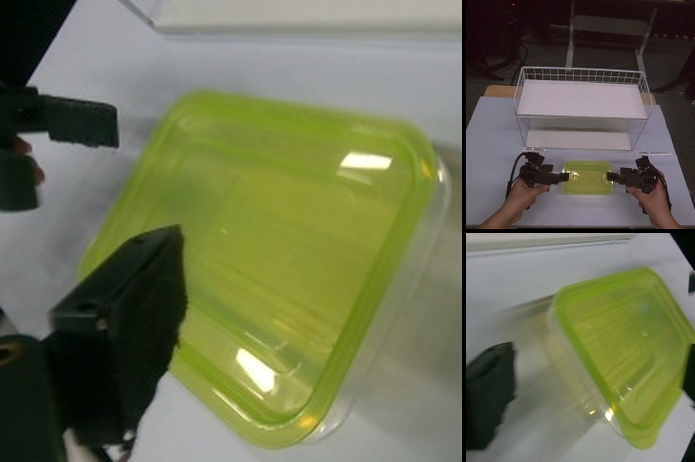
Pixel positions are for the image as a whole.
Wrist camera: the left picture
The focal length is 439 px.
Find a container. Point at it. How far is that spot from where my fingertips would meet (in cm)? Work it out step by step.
Where the fingertips would meet: at (332, 267), depth ≈ 11.2 cm
Container: at (275, 255), depth ≈ 21.5 cm
Ahead = object depth - fingertip depth = 21.5 - 11.2 = 10.3 cm
Right of the fingertips ≈ -1.9 cm
Down from the fingertips ≈ 0.2 cm
Total distance = √(ahead² + right² + down²) = √(10.3² + (-1.9)² + 0.2²) = 10.5 cm
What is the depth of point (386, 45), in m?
0.224
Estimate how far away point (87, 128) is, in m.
0.241
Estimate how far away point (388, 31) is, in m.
0.217
